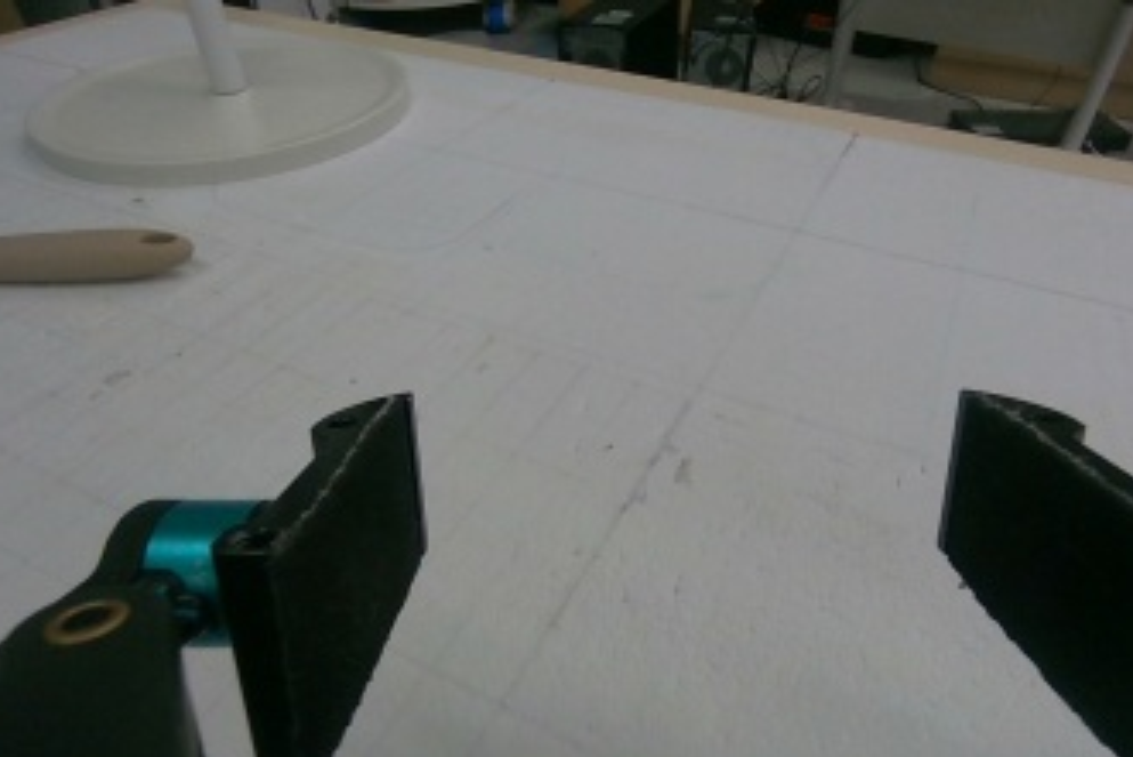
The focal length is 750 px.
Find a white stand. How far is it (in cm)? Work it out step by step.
Position in the image: (176, 121)
Edges: (59, 92), (405, 92)
Apparent size = 405 - 59 = 346 px
Physical size ≈ 20.5 cm
Distance = focal length · physical size / apparent size = 750 · 20.5 / 346 = 44.4 cm
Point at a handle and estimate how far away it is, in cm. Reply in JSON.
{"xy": [100, 255], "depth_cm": 29.3}
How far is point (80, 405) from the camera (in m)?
0.247
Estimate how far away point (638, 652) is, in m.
0.183
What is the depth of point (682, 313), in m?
0.290
